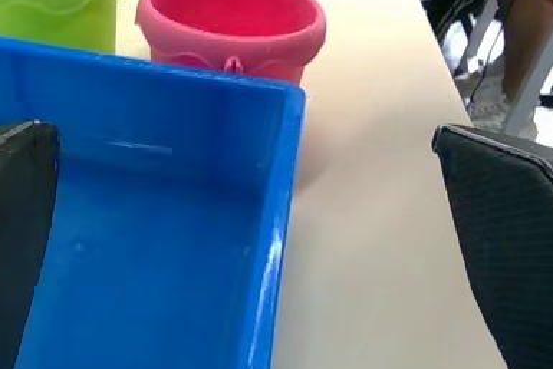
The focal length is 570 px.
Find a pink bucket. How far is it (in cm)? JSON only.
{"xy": [220, 20], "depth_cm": 36.9}
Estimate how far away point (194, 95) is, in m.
0.287
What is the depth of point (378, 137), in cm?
38.8
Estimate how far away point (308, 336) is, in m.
0.248
